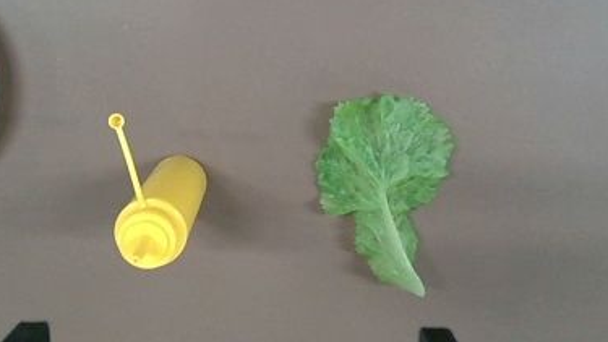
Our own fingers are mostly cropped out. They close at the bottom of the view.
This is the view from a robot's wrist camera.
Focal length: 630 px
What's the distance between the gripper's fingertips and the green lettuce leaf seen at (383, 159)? 37.8 cm
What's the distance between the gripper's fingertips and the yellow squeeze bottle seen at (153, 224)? 24.3 cm
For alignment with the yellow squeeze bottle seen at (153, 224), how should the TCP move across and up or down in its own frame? left 6.8 cm, then down 3.8 cm
